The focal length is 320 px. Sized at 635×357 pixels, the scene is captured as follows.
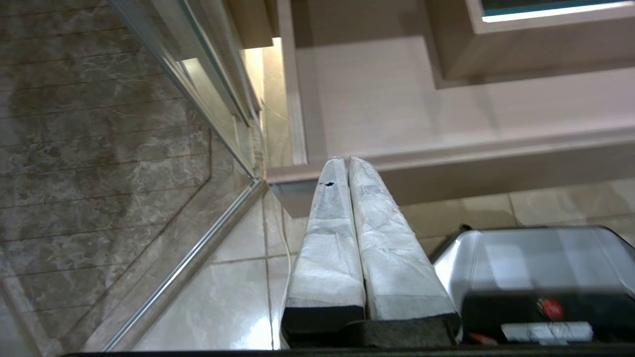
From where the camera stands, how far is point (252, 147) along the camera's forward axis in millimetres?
737

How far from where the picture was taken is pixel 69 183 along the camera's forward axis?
72.7 centimetres

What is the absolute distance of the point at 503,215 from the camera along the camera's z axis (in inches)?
28.95

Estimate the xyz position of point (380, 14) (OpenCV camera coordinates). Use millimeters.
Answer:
(119, -306, 567)

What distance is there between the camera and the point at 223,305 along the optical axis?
67.8cm

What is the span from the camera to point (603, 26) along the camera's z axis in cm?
44.9

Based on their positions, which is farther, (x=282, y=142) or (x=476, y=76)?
(x=282, y=142)

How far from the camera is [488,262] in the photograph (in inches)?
18.40

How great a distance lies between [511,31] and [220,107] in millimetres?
442

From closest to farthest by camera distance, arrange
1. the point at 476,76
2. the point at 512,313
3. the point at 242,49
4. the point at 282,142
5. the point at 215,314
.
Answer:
1. the point at 512,313
2. the point at 476,76
3. the point at 242,49
4. the point at 215,314
5. the point at 282,142

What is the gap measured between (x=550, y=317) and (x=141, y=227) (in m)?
0.76

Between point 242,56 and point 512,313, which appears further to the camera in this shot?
point 242,56

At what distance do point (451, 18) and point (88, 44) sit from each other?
0.86 metres

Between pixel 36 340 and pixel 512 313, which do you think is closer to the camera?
pixel 512 313

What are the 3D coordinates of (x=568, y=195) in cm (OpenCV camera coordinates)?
(59.6, 2.0, 74.4)

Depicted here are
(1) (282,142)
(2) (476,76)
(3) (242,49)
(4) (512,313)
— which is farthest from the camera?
(1) (282,142)

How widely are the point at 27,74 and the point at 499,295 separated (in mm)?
1128

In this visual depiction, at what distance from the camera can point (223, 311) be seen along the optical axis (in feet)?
2.21

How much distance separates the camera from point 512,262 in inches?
18.41

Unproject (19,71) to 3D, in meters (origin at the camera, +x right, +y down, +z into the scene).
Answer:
(-0.735, -0.289, 0.807)

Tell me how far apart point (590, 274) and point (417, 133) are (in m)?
0.32

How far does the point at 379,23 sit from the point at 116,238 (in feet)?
2.25

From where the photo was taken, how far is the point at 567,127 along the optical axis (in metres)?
0.51
